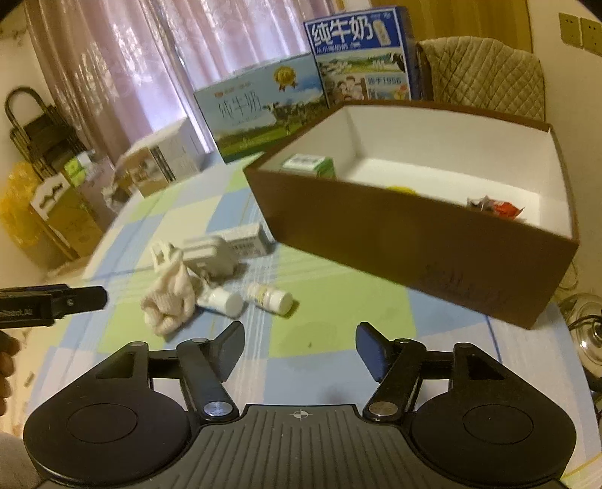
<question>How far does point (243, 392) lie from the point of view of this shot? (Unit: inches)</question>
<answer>about 9.8 inches</answer>
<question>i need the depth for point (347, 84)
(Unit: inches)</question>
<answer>about 21.7 inches</answer>
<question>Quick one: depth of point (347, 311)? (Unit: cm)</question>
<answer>about 28.7 centimeters</answer>
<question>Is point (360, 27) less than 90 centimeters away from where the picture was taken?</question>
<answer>yes</answer>
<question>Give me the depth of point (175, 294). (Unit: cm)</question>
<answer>about 31.5 centimeters</answer>
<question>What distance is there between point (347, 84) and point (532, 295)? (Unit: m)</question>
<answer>about 0.579 meters</answer>
